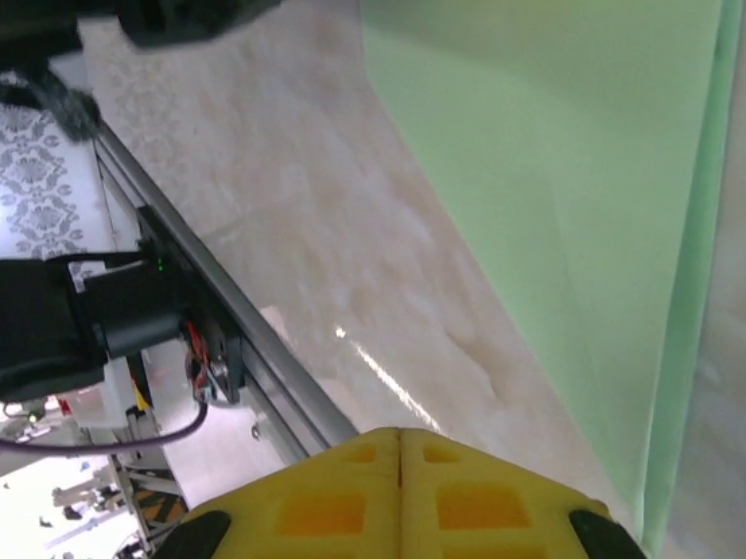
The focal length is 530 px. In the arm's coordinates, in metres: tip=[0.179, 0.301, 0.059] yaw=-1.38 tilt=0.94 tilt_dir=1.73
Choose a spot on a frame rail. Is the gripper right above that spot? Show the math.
Frame rail: at (265, 334)
Spot straight below the gripper: (575, 356)
Error right in the picture ≈ -0.190 m
Error up in the picture ≈ -0.092 m (measured in the arm's xy plane; from this camera angle, the point appears above the landing spot)
Picture right, in the arm's axes = (cos(yaw), sin(yaw)) = (cos(-1.38), sin(-1.38)) = (0.190, -0.982)
Picture up, in the arm's axes = (-sin(yaw), cos(yaw)) = (0.982, 0.190)
Move = error right × picture right + error up × picture up = -0.190 × (0.190, -0.982) + (-0.092) × (0.982, 0.190) = (-0.126, 0.169) m
Target = tip + move = (0.179, 0.301) + (-0.126, 0.169) = (0.053, 0.470) m
Length of the move = √((-0.126)² + 0.169²) = 0.211 m
Lined up (within 0.02 m)? 0.211 ≥ 0.02, so no
